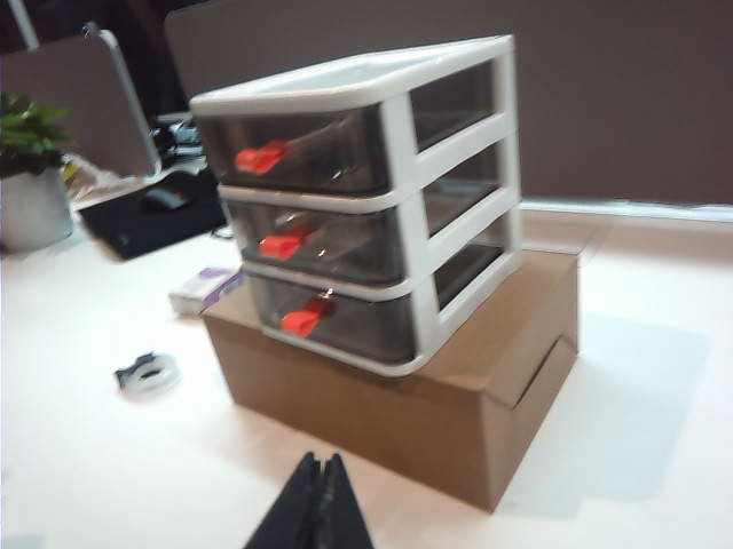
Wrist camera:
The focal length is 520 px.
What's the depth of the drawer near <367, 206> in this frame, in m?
Roughly 0.252 metres

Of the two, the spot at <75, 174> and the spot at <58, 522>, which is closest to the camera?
The spot at <58, 522>

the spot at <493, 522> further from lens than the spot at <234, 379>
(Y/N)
N

